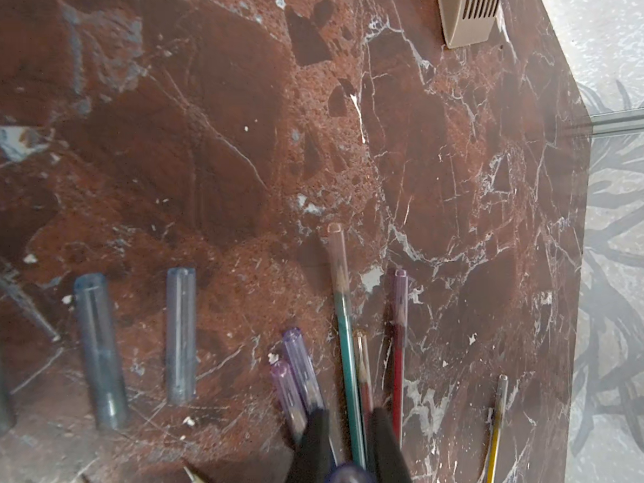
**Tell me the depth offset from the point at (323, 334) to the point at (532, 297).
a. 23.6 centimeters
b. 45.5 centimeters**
a

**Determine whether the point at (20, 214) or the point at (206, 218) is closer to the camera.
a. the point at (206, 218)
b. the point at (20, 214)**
b

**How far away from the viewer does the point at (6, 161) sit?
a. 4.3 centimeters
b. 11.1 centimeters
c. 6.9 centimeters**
b

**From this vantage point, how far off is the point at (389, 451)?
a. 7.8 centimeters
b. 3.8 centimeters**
a

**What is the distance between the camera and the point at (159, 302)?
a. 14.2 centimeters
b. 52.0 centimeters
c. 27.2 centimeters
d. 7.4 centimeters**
a

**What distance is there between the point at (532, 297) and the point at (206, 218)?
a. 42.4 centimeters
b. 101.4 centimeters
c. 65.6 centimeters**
a

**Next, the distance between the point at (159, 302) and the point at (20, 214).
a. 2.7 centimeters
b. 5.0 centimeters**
b

